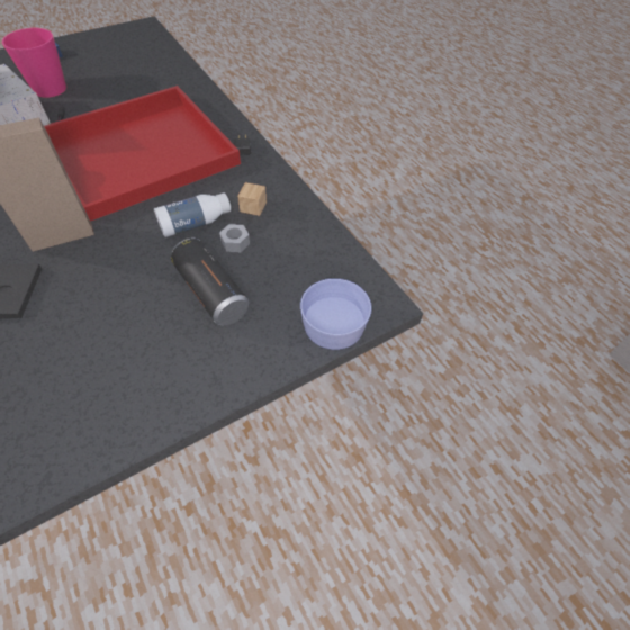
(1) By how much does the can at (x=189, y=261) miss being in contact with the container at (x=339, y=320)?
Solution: 7.2 cm.
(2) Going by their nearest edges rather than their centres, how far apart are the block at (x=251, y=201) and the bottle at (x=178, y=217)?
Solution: 1.8 cm.
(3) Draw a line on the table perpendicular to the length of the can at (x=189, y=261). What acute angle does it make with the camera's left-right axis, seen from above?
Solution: 38°.
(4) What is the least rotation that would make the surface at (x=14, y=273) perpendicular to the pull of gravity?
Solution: 0°.
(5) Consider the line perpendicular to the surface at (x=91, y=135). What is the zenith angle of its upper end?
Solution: 0°.
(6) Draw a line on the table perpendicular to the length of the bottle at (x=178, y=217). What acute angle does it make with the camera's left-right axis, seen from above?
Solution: 61°.
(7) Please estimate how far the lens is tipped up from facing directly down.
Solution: 36°.
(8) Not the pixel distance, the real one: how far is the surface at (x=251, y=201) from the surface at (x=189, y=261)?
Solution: 16.8 cm.
